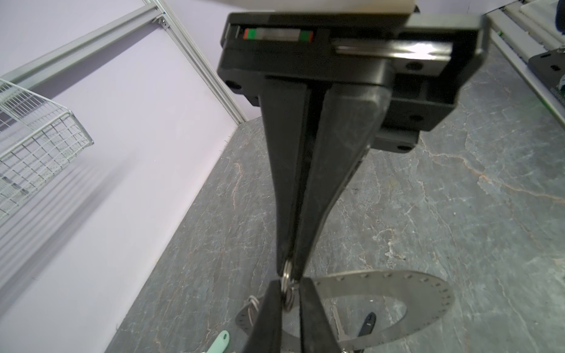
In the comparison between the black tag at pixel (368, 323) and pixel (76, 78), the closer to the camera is the black tag at pixel (368, 323).
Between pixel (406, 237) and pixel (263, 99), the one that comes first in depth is pixel (263, 99).
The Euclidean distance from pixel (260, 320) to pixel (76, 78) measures 25.1 inches.
